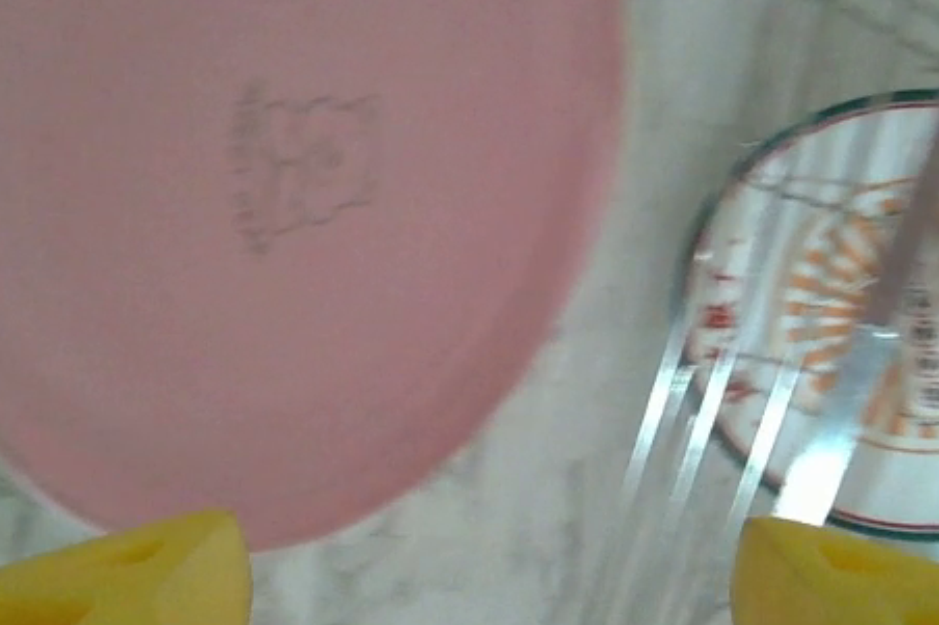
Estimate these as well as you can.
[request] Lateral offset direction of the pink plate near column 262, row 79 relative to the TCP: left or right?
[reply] Left
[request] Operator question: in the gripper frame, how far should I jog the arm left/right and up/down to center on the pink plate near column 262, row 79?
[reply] Left: 5.9 cm, up: 2.1 cm
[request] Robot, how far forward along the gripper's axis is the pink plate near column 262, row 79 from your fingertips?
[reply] 13.5 cm
